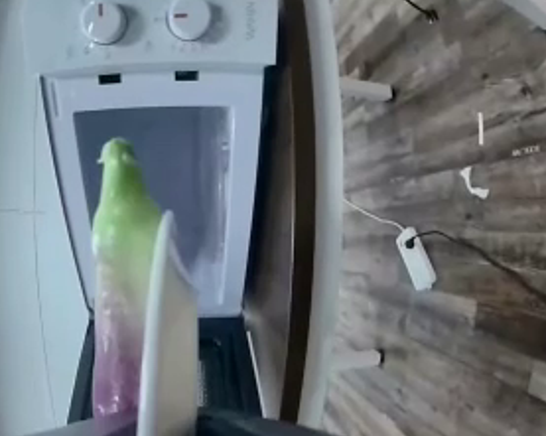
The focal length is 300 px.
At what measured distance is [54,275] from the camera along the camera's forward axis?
2.02m

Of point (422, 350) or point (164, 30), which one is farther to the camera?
point (422, 350)

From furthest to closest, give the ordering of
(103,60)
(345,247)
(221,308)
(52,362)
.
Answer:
(52,362), (345,247), (221,308), (103,60)

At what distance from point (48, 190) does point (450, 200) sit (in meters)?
2.66

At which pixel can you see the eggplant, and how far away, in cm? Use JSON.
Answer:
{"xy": [121, 251], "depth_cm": 9.2}

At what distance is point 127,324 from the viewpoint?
9.0cm

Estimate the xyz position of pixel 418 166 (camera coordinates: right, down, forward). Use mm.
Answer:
(542, -192, 1120)

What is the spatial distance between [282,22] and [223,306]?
36.7cm

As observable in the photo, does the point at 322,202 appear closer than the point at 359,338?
Yes

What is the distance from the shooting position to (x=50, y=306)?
78.16 inches

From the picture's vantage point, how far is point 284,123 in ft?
1.03

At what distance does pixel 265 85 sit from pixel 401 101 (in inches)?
40.93

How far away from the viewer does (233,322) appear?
0.41 metres

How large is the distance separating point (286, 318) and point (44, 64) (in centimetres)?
35.5

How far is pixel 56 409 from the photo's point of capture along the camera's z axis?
1933mm

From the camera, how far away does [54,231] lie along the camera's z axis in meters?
2.03

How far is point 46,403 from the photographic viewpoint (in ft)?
6.24

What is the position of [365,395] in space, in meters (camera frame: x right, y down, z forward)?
(0.489, 0.830, 1.327)

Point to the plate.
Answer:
[166, 348]
